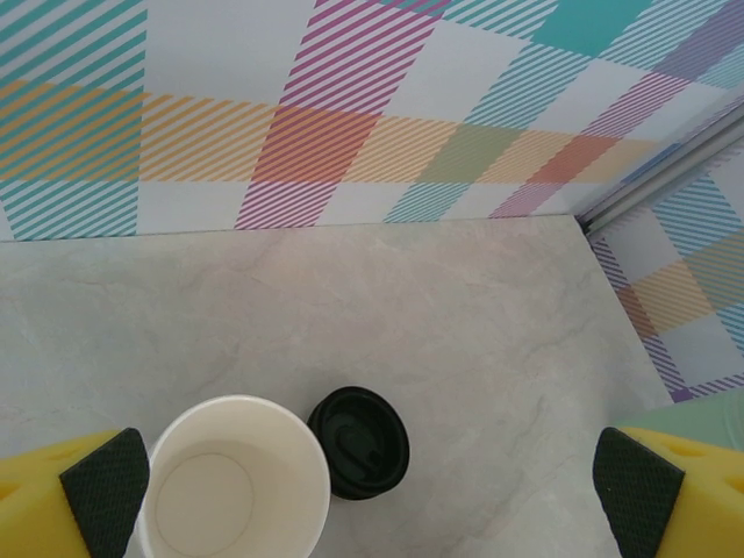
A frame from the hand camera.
1. Relative to the gripper's fingertips, what are the x, y and z of the black lid? Camera axes x right, y down, z forward; units inches.
-0.2, 3.7, 11.9
2. Using camera axes x right, y down, z forward, what displacement in inches would take the gripper's fingertips to the paper cup?
-3.4, 4.1, 8.4
